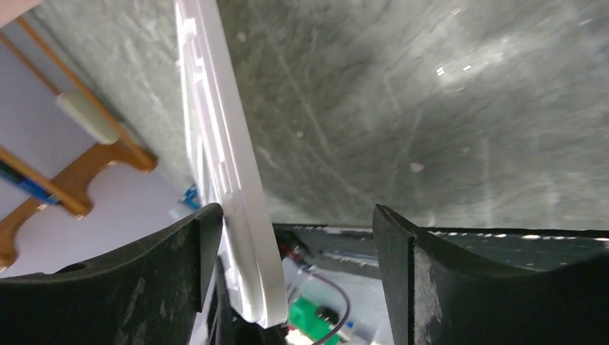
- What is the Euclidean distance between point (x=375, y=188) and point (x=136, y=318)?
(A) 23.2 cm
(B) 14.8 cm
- A
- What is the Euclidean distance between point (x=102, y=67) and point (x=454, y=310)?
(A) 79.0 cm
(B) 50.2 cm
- B
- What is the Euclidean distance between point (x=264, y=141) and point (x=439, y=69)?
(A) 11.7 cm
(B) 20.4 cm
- B
